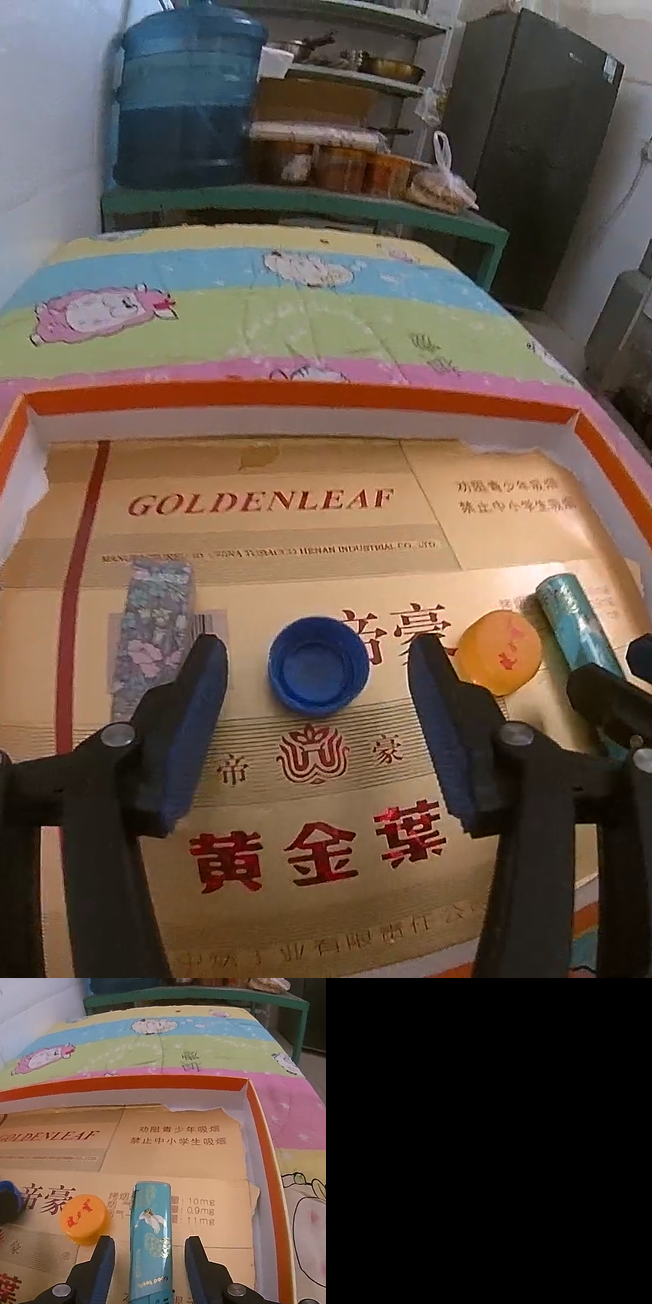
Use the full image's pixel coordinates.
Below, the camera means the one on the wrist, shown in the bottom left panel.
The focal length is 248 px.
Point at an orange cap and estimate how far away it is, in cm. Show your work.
Pixel: (84, 1219)
Edge pixels: (67, 1236), (103, 1201)
Span in the image = sqrt((103 - 67)**2 + (1236 - 1201)**2) = 50 px
Physical span ~ 2.9 cm
Depth = focal length * physical span / span in the image = 248 * 2.9 / 50 = 14.4 cm
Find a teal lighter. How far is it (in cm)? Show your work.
Pixel: (150, 1253)
Edge pixels: (130, 1253), (172, 1253)
Span in the image = 172 - 130 = 42 px
Physical span ~ 2.2 cm
Depth = focal length * physical span / span in the image = 248 * 2.2 / 42 = 13.0 cm
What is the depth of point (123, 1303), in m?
0.119
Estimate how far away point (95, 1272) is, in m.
0.090
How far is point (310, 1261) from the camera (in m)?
0.122
